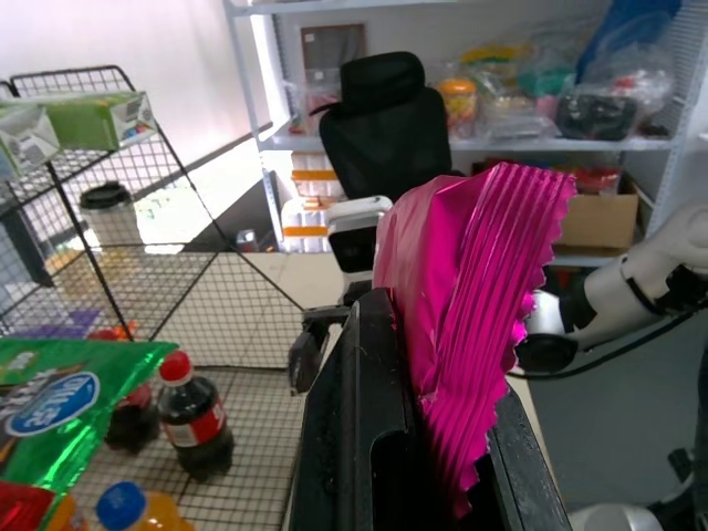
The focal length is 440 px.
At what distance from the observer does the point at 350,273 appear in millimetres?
312

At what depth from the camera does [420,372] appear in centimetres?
6.5

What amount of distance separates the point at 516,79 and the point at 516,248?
1.55 meters

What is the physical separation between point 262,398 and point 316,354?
285 mm

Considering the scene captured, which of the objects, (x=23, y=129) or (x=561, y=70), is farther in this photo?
(x=561, y=70)

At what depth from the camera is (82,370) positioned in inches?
11.75

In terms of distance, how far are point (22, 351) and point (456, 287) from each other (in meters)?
0.38

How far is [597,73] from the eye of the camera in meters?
1.30

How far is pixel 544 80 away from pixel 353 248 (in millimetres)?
1331

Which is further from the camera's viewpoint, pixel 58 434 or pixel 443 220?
pixel 58 434

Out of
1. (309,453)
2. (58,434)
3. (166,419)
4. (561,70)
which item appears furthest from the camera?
(561,70)

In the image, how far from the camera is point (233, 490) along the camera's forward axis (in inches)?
17.78

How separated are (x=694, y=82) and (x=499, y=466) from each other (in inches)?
60.67

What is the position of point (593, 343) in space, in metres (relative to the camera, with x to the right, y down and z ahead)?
(0.222, 0.070, 0.401)

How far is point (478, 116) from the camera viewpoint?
140.2 cm

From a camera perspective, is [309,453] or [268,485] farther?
[268,485]

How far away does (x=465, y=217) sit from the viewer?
65 mm

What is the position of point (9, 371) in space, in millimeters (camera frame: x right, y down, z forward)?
(-250, 75, 312)

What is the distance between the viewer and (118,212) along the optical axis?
0.71 meters

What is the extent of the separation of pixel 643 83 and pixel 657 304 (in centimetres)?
119.8

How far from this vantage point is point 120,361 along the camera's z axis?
1.011 ft

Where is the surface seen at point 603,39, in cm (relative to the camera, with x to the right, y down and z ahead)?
(75.4, -69.3, 129.9)

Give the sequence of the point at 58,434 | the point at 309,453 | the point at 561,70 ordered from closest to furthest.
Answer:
the point at 309,453 < the point at 58,434 < the point at 561,70
